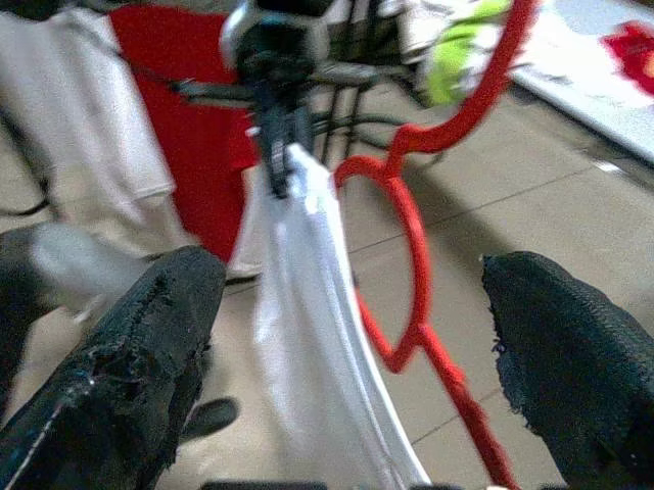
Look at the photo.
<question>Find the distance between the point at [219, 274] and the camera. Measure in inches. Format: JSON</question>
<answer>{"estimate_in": 3.9}</answer>
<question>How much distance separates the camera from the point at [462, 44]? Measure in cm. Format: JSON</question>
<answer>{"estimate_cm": 72.5}</answer>
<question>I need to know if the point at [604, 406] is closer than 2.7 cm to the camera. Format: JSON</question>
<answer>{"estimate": false}</answer>
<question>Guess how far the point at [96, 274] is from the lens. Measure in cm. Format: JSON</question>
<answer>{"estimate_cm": 43.0}</answer>
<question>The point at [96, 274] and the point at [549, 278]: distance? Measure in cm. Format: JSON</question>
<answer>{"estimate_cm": 45.3}</answer>
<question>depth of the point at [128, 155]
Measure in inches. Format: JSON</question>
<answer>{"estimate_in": 30.9}</answer>
